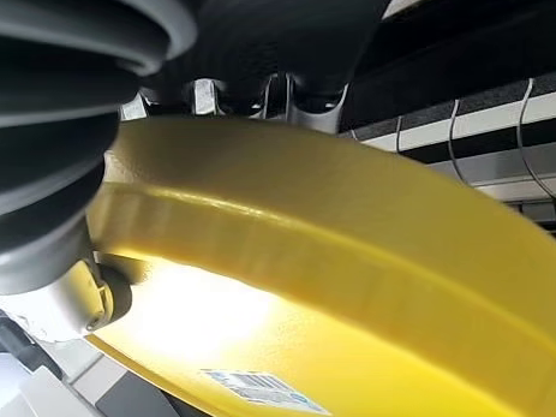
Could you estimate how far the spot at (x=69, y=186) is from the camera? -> 6.1 centimeters
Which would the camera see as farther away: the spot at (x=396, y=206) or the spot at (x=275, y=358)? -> the spot at (x=275, y=358)
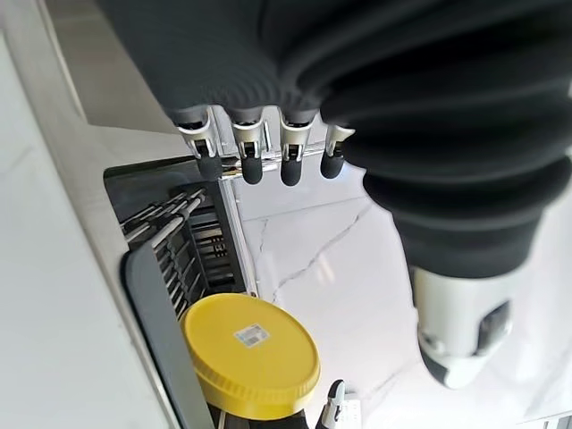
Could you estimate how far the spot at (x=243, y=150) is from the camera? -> 16.2 centimeters
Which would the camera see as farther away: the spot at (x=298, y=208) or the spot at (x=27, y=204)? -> the spot at (x=298, y=208)
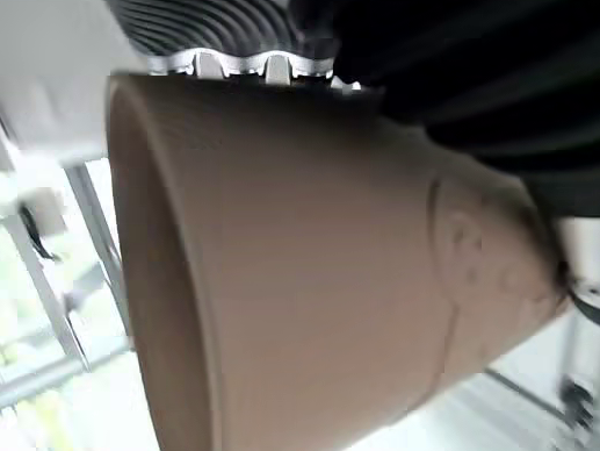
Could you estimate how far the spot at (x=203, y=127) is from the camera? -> 6.2 centimeters
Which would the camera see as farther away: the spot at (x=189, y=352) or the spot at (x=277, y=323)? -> the spot at (x=189, y=352)
